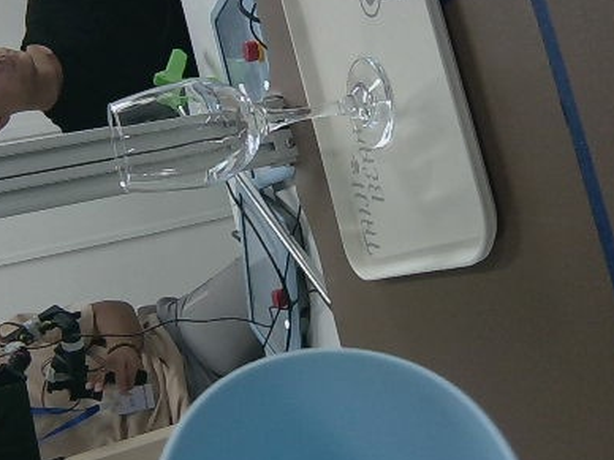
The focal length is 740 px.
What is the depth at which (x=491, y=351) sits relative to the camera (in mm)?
491

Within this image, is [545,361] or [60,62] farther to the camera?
[60,62]

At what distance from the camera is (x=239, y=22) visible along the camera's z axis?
3.434ft

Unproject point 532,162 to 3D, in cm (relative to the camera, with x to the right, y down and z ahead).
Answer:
(12.5, -3.8, 41.0)

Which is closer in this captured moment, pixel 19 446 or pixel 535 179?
pixel 535 179

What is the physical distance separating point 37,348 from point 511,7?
1164mm

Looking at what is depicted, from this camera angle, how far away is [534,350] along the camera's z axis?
0.449m

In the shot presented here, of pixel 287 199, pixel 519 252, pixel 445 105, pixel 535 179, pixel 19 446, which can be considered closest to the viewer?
pixel 535 179

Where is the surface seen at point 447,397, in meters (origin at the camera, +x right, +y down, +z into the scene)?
(0.034, 0.041, 0.185)

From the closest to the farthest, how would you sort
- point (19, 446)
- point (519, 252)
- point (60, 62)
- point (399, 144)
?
point (519, 252) → point (399, 144) → point (19, 446) → point (60, 62)

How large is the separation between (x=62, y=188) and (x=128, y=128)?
0.208 meters

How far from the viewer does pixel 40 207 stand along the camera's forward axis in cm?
65.4

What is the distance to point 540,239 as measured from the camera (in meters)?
0.419

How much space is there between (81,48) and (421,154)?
1277mm

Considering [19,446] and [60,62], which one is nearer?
[19,446]

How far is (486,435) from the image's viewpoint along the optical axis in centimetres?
17.8

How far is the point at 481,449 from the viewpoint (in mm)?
180

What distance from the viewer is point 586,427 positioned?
16.58 inches

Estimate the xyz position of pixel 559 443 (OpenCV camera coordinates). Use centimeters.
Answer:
(14.9, 12.6, 44.7)

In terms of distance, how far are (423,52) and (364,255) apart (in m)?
0.201

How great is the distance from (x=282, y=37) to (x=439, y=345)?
33.2 cm

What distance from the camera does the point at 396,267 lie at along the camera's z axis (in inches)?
22.53

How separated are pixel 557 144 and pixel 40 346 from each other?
3.751 ft
